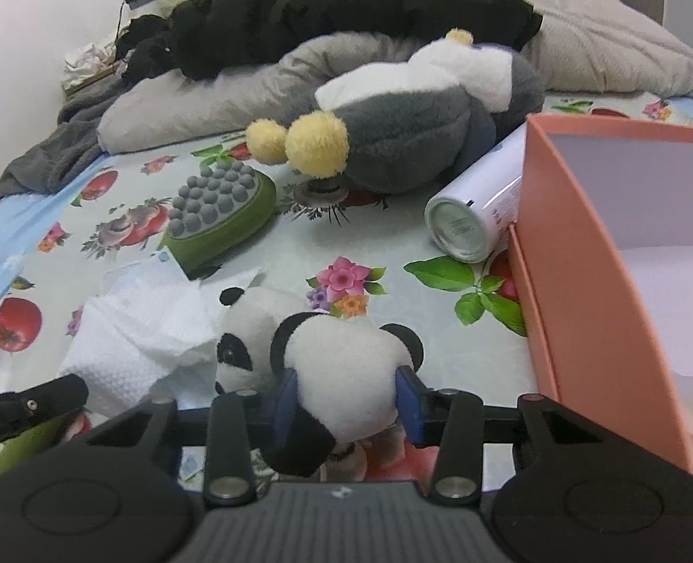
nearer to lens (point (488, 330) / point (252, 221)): Point (488, 330)
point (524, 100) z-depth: 13.0 in
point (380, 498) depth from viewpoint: 2.1 in
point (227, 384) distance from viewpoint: 6.6 in
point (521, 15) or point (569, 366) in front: Point (569, 366)
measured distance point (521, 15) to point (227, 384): 21.0 in
